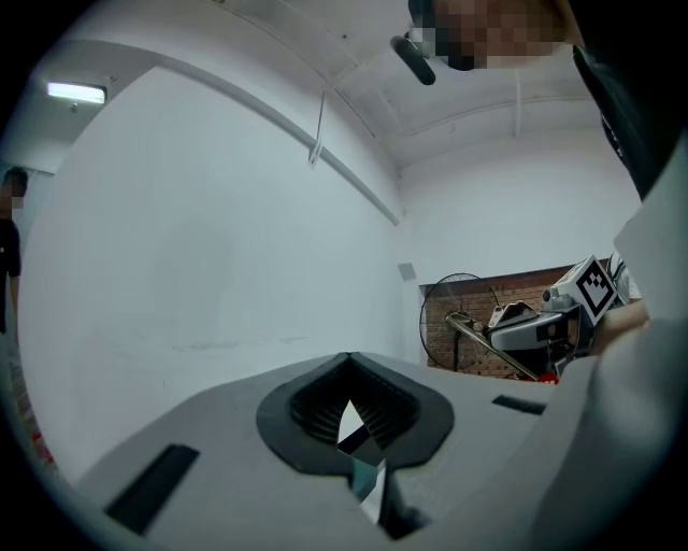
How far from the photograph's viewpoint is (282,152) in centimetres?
69.5

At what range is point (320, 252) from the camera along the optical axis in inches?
33.28

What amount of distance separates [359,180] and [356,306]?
0.95 metres

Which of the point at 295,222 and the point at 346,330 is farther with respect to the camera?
the point at 346,330

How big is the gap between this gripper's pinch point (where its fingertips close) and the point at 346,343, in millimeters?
870

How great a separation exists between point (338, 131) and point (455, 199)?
1.45 metres

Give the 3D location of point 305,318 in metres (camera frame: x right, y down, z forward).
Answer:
(-0.180, 0.197, 0.715)

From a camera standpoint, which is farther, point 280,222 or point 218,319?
point 280,222

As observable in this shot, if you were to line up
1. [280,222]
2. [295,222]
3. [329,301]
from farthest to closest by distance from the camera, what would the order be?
[329,301] > [295,222] > [280,222]

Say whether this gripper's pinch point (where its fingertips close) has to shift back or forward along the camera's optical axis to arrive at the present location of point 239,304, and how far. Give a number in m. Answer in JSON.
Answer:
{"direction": "forward", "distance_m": 0.392}

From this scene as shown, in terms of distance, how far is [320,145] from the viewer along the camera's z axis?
84.4 cm

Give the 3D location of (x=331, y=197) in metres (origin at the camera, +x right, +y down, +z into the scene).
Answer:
(-0.087, -0.488, 0.967)

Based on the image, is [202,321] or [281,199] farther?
[281,199]

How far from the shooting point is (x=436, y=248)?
1631 mm

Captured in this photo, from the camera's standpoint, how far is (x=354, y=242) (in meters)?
1.10

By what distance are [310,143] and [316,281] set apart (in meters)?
0.84

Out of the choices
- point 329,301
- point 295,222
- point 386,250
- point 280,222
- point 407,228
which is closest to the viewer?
point 280,222

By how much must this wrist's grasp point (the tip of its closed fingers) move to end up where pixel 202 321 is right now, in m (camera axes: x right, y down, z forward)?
(-0.452, 0.091, 0.290)

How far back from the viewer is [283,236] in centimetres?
67.6

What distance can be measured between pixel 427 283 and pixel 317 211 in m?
1.37

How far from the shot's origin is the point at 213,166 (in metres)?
0.44

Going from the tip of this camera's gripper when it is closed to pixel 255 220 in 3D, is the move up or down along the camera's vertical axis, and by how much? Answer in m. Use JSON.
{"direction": "up", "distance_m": 0.270}

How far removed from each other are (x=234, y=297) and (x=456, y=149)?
2781 millimetres

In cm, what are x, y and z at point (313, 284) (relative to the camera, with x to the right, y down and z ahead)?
(-15.6, 4.8, 77.9)

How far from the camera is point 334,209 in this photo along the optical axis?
982 mm

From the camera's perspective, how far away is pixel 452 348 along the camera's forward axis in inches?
58.44

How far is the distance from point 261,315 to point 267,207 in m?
0.45
